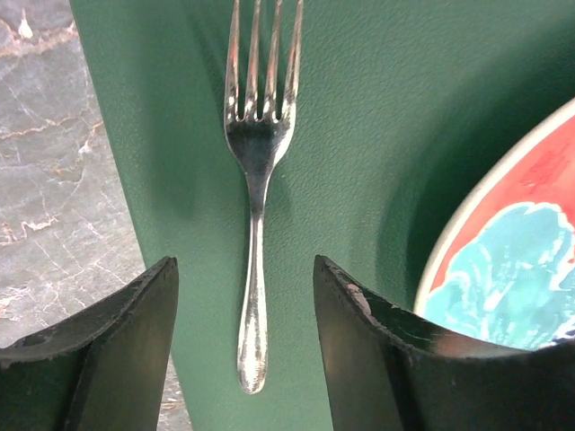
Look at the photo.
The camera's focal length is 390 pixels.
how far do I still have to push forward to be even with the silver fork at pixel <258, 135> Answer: 39mm
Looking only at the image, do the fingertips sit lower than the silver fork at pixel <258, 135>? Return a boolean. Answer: True
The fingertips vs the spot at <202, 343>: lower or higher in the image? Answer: Higher
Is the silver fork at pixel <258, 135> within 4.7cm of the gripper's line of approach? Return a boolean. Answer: True
